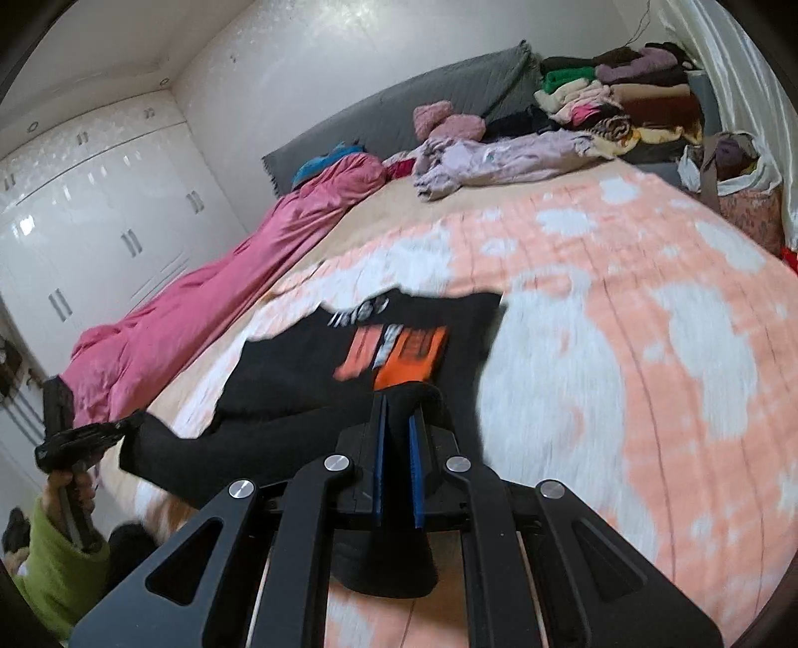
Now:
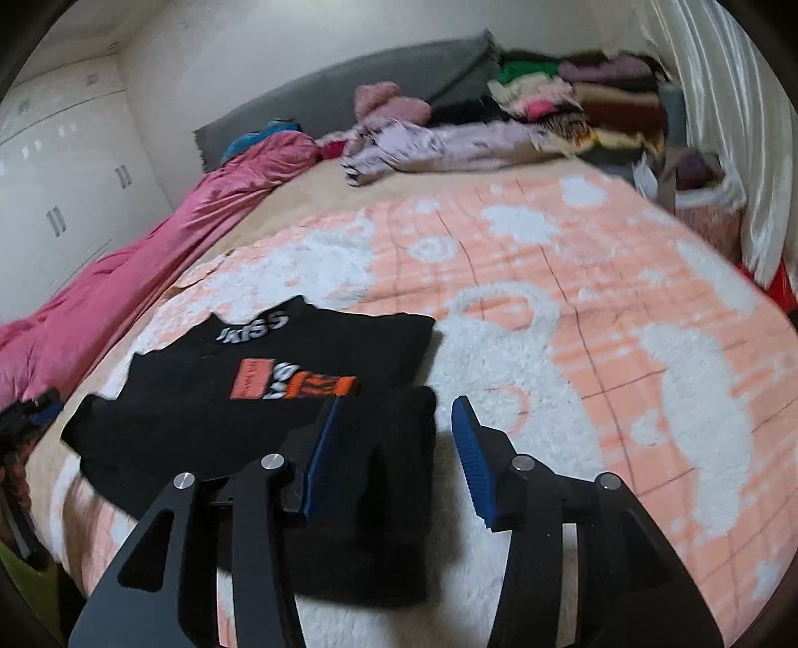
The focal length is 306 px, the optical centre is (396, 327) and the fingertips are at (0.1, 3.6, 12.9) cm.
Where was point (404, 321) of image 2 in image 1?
[479, 298]
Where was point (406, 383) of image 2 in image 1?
[481, 338]
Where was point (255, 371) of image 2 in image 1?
[367, 337]
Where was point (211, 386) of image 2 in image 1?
[326, 354]
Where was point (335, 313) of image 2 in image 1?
[425, 298]
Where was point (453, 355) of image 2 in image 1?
[515, 316]
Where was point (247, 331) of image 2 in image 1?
[355, 315]
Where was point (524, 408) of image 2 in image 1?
[565, 344]
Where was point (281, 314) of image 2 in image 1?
[384, 300]
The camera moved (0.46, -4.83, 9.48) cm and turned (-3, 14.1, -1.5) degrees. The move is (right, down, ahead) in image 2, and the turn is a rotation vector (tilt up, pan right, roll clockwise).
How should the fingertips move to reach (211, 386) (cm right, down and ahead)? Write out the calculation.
Same point in image 1: (326, 354)
Lens distortion: too large to triangulate
Depth ~ 26.2 cm
Right of the camera ~ -18.6 cm
Down from the camera ~ 5.8 cm
From the fingertips = (right, down, depth) - fingertips = (-18.6, 5.8, 26.2) - (0.1, 3.6, 12.9) = (-18.7, 2.2, 13.3) cm
Would the fingertips close on that exact spot? no
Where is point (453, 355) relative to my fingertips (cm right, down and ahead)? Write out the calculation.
Same point in image 1: (515, 316)
Lens distortion: small
Without the rotation = (515, 316) rotated by (3, -14.1, 1.5) degrees = (435, 303)
Shift in y = 303 - 355 = -52 px
Pixels from centre = 303 - 327 = -24 px
Depth = (focal length * move down - pixels from centre * move ahead) / shift = (306 * (-4.83) - (-24) * 9.48) / (-52) = (-1477.98 - (-227.52)) / (-52) = -1250.46 / (-52) = 24.0 cm
Right of the camera = (x - centre x) * depth / focal length = (453 - 396) * 24.0 / 306 = 4.5 cm
Down from the camera = (y - centre y) * depth / focal length = (355 - 327) * 24.0 / 306 = 2.2 cm
From the fingertips = (right, down, depth) - fingertips = (4.5, 2.2, 24.0) - (0.1, 3.6, 12.9) = (4.4, -1.4, 11.1) cm
Would the fingertips close on that exact spot? no
